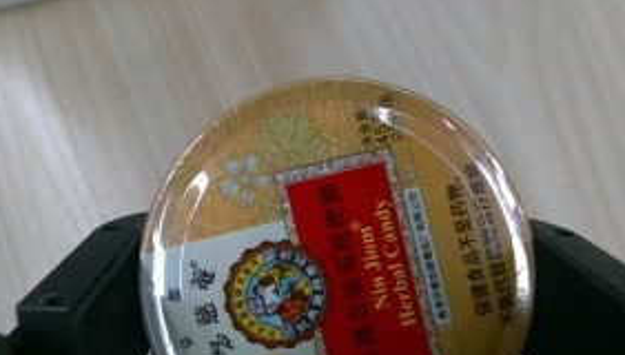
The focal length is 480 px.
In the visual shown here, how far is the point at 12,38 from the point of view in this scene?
0.161 m

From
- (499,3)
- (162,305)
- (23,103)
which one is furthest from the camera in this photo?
(499,3)

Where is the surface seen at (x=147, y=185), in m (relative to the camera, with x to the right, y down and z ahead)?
(-0.057, 0.003, 0.162)

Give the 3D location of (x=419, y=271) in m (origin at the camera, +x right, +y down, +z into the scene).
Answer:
(0.015, 0.013, 0.069)

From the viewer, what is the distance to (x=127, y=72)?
0.166 metres

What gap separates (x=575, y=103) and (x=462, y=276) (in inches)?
6.06

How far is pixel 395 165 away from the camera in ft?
0.231

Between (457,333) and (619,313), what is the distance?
2.3 cm

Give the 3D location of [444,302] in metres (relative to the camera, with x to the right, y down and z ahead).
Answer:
(0.019, 0.018, 0.069)

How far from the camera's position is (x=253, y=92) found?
17.3 cm

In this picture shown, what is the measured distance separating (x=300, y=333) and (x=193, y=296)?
0.052 ft

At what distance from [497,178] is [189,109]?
0.398 ft

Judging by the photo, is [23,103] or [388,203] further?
[23,103]

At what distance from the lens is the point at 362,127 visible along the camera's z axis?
71mm

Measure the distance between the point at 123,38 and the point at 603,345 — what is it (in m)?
0.162

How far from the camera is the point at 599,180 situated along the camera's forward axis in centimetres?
19.2

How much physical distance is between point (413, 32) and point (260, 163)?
136 mm

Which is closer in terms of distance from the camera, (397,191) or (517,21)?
(397,191)

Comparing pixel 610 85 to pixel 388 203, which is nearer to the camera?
pixel 388 203

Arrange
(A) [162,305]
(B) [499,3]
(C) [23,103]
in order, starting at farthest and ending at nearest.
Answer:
(B) [499,3], (C) [23,103], (A) [162,305]

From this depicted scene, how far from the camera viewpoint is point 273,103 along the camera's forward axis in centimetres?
7.0

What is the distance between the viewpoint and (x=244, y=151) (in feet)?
0.225

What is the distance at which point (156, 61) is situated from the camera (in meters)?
0.168
